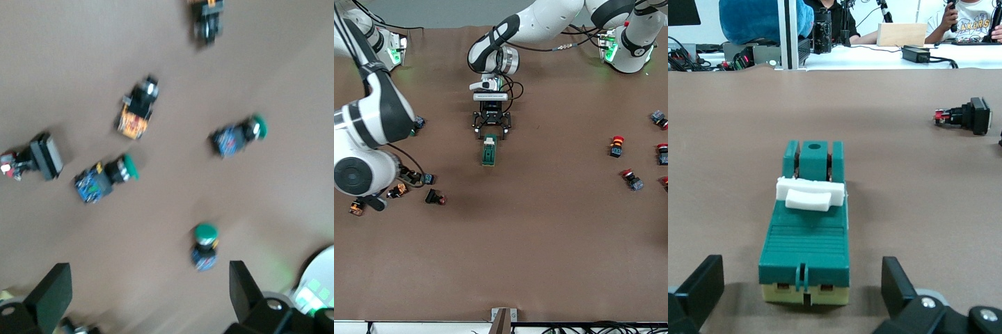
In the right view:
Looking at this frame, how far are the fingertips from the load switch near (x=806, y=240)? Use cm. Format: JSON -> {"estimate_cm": 3.7}
